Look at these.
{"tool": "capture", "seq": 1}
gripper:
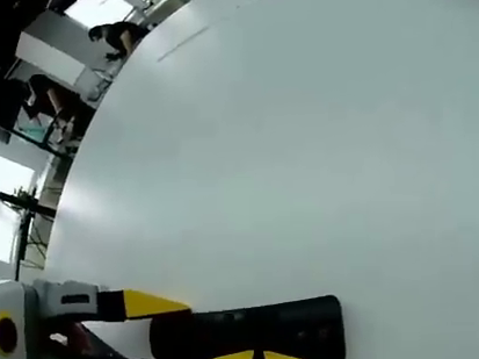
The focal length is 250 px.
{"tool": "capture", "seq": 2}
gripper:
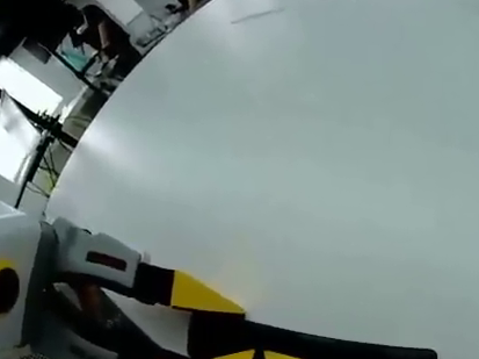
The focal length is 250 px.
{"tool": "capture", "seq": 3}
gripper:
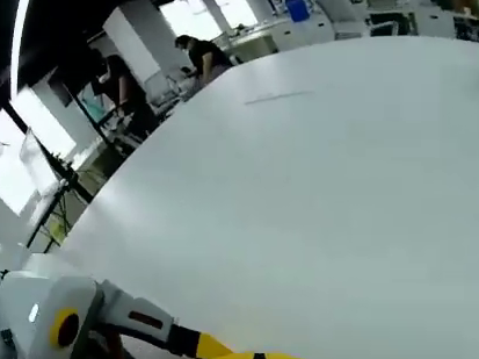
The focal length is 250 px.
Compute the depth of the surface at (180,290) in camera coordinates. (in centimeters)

Approx. 25.5 cm

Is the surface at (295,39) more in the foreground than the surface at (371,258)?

No

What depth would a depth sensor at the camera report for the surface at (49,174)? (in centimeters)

Approx. 66.4 cm

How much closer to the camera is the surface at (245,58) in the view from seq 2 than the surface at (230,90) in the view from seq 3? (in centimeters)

49.9 cm

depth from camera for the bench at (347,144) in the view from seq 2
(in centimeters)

Approx. 17.5 cm

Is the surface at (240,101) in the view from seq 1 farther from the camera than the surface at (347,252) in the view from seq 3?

Yes

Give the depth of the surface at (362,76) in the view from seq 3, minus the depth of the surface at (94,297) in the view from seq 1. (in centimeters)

35.9 cm

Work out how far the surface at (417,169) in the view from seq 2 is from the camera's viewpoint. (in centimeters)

Approx. 13.6 cm

